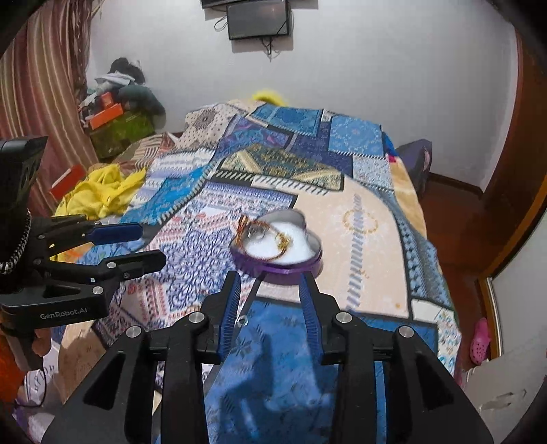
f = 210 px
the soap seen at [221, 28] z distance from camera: No soap visible
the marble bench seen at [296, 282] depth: Not in the image
